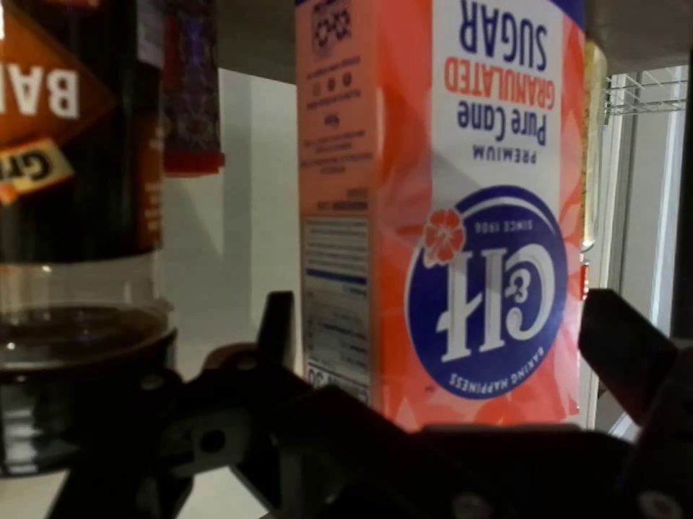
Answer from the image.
**Question:** In this picture, how far from the camera is the surface at (39, 262)? Roughly is fine. Tell me briefly.
**Answer:** Somewhere near 95mm.

**Question:** Tell me the distance from the camera to the surface at (391, 34). Roughly is fine. Answer in a sentence.
**Answer:** I'd estimate 115mm.

**Question:** Need depth of the surface at (393, 145) from the camera. Roughly is fine. Answer in a sentence.
**Answer:** It's about 117mm away.

**Question:** checking depth order, the surface at (345, 378) or the surface at (15, 152) nearer the camera? Tell me briefly.
**Answer:** Should be the surface at (15, 152).

